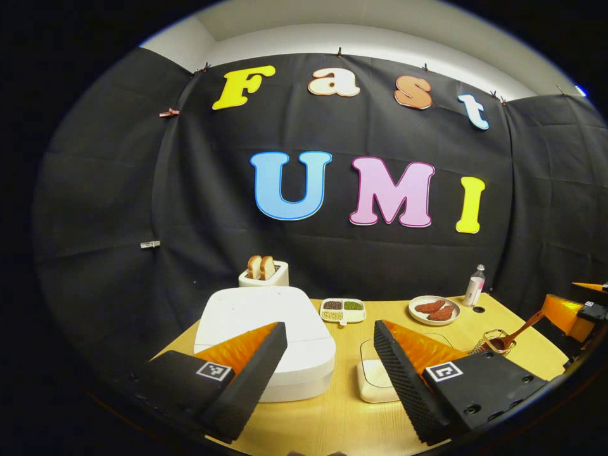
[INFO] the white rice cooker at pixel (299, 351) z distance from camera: 23.9 centimeters
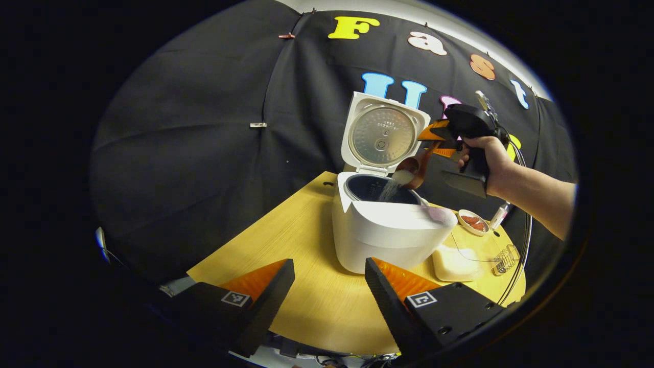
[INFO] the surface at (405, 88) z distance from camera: 60.2 centimeters
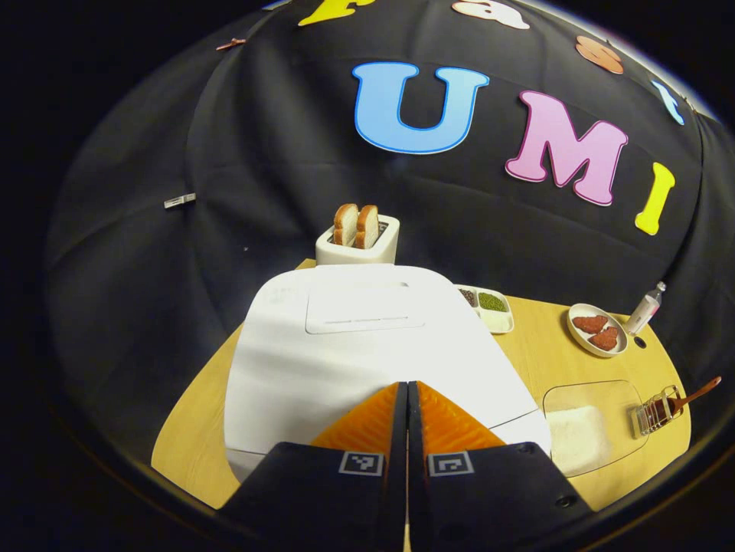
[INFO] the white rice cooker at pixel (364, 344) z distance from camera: 20.1 centimeters
